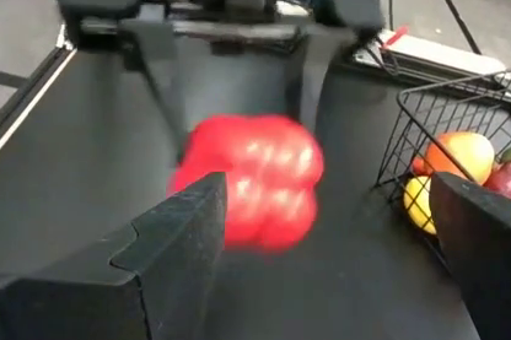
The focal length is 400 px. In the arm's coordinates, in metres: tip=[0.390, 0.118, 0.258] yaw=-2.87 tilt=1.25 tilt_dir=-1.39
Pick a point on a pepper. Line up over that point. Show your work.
Pepper: pixel (249, 181)
Going straight down, the gripper lands: below the image
Gap right in the image ≈ -0.020 m
Gap up in the image ≈ 0.055 m
Image right, in the arm's axes = (cos(yaw), sin(yaw)) = (cos(-2.87), sin(-2.87)) = (-0.963, -0.268)
Image up, in the arm's axes = (-sin(yaw), cos(yaw)) = (0.268, -0.963)
Move = gap right × image right + gap up × image up = -0.020 × (-0.963, -0.268) + 0.055 × (0.268, -0.963) = (0.034, -0.048) m
Goal = tip + move = (0.390, 0.118) + (0.034, -0.048) = (0.424, 0.070) m
Distance to move = √(0.034² + (-0.048)²) = 0.059 m
Lined up to begin with (within 0.02 m)? 0.059 ≥ 0.02, so no
